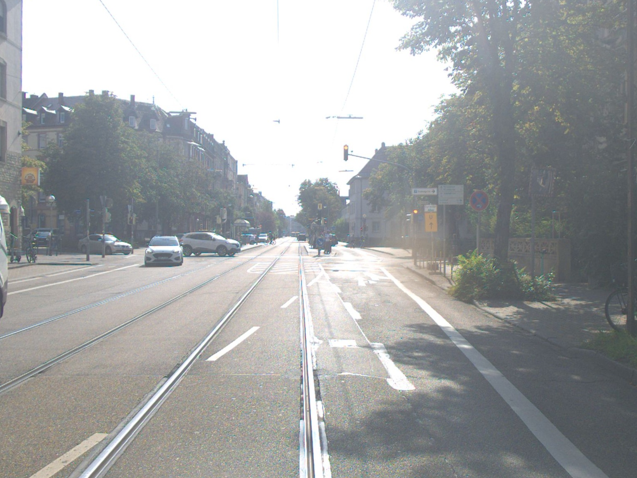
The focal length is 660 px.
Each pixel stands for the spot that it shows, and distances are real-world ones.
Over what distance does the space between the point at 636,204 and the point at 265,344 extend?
18.6 ft

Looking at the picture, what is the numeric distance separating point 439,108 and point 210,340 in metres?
39.3

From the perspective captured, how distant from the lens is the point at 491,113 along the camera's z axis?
1751 centimetres

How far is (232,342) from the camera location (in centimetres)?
943

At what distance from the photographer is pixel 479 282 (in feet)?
58.2

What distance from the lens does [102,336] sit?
10.2 metres

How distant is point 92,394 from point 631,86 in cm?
815

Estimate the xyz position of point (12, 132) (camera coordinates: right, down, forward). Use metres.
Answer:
(-18.19, -6.01, 40.09)

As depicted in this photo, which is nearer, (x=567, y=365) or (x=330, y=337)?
(x=567, y=365)

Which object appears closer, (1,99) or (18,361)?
(18,361)

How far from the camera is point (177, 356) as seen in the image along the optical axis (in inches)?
331

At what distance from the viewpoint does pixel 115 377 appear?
24.0 feet

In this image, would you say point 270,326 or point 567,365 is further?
point 270,326

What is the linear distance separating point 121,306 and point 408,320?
626cm

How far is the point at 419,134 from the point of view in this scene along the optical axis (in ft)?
187

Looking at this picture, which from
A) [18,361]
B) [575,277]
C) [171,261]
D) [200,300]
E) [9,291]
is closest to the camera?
[18,361]

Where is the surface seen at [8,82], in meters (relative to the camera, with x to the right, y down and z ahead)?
(-18.27, -8.80, 39.73)

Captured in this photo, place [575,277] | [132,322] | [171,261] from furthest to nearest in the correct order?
1. [171,261]
2. [575,277]
3. [132,322]

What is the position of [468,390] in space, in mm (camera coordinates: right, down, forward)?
(1548, 1483, 6825)

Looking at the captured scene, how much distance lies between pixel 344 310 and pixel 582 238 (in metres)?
9.40

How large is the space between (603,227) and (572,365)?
11.6 meters

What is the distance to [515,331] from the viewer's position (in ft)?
37.9

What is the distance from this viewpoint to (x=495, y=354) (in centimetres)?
922
